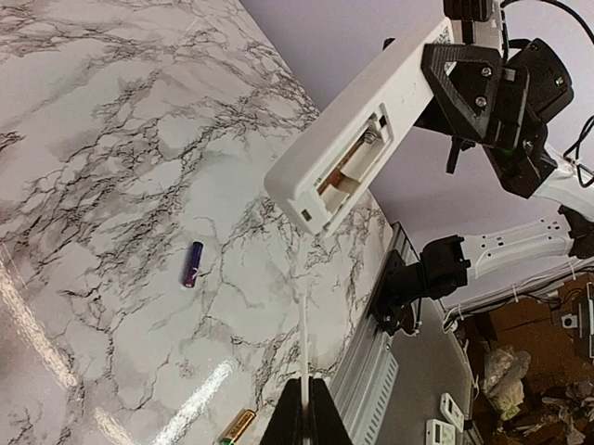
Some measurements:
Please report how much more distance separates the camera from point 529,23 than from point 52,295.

24.5 cm

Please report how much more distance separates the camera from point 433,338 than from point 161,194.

36.7 cm

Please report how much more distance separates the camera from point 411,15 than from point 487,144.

33.0 cm

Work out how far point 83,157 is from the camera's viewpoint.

22.1 cm

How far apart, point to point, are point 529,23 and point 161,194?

70.3 cm

